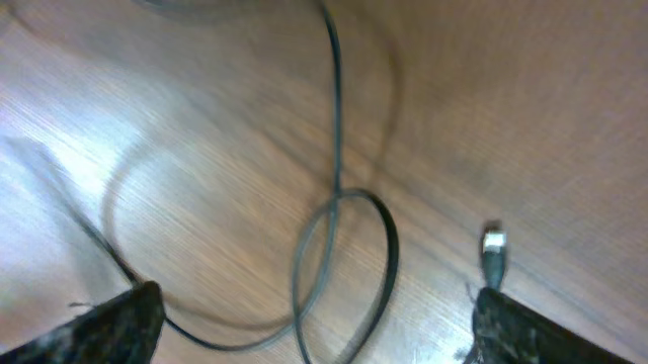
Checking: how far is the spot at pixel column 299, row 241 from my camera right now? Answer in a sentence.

The spot at pixel column 299, row 241 lies at roughly 18.0 cm from the camera.

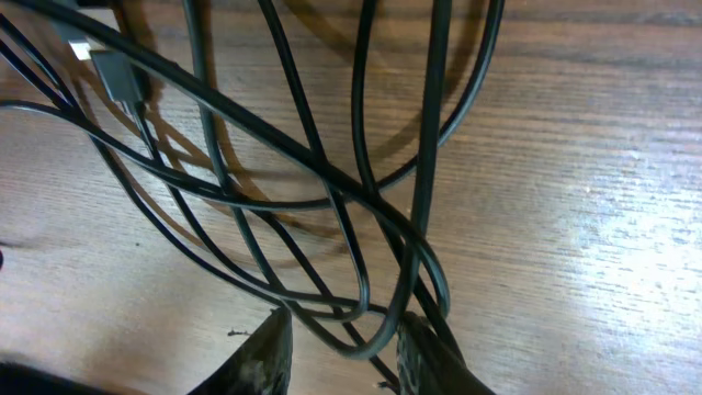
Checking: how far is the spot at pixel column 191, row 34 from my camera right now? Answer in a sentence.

The spot at pixel column 191, row 34 lies at roughly 11.4 cm from the camera.

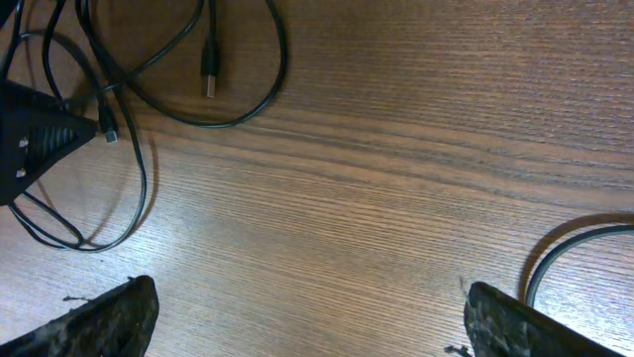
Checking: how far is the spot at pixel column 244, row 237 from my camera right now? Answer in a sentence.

The spot at pixel column 244, row 237 lies at roughly 21.6 cm from the camera.

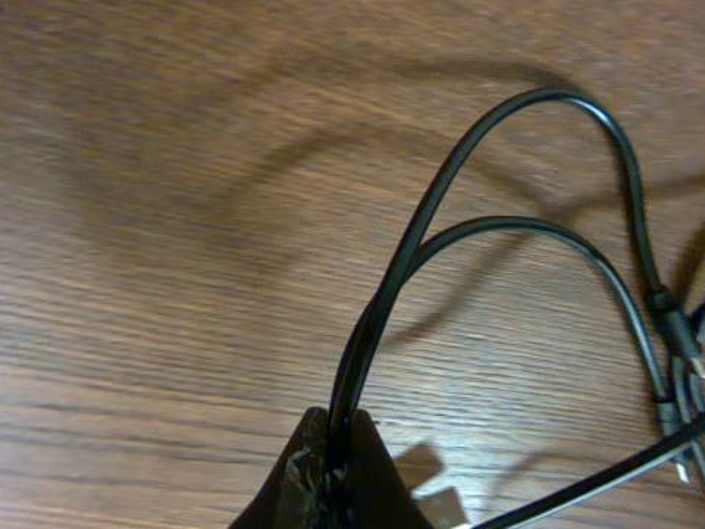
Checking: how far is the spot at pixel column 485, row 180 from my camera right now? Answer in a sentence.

The spot at pixel column 485, row 180 lies at roughly 12.3 cm from the camera.

